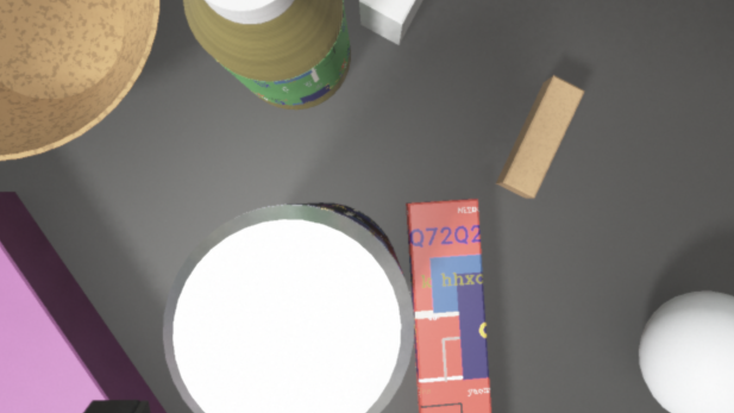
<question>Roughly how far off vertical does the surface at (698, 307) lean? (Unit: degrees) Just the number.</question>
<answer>23</answer>
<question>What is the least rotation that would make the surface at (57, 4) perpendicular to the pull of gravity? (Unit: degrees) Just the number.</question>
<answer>0</answer>
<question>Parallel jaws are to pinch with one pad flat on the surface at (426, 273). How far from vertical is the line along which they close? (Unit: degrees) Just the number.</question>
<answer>0</answer>
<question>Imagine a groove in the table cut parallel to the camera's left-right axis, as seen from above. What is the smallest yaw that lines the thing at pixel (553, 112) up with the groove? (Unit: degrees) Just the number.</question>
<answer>64</answer>
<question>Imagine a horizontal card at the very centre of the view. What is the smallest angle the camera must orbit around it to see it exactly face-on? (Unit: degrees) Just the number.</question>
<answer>1</answer>
